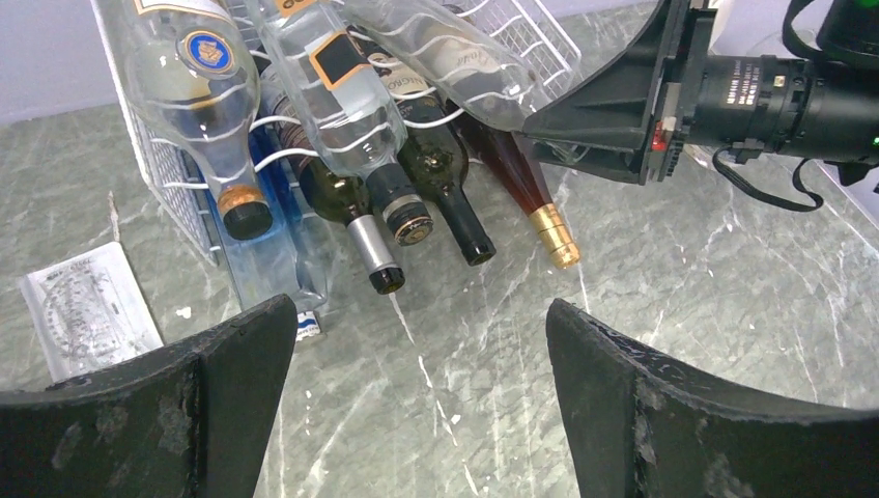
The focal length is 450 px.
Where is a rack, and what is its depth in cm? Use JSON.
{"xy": [517, 21], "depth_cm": 45.2}
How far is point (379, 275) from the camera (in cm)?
38.2
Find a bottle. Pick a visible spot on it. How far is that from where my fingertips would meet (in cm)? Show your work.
Where the fingertips would meet: at (420, 304), depth ≈ 14.9 cm
Bottle: at (181, 61), depth ≈ 28.8 cm
Forward = object depth - fingertip depth = 28.8 - 14.9 = 13.9 cm
Right of the fingertips ≈ -16.1 cm
Down from the fingertips ≈ -14.1 cm
Distance = √(forward² + right² + down²) = √(13.9² + (-16.1)² + (-14.1)²) = 25.5 cm
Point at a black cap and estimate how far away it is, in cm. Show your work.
Location: (248, 217)
Edges: (227, 231), (269, 210)
Size in pixels = √((269 - 227)² + (231 - 210)²) = 47 px
Physical size ≈ 2.8 cm
Distance from the camera = focal length · physical size / size in pixels = 450 · 2.8 / 47 = 26.8 cm
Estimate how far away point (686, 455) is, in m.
0.068
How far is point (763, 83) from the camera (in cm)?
26.6
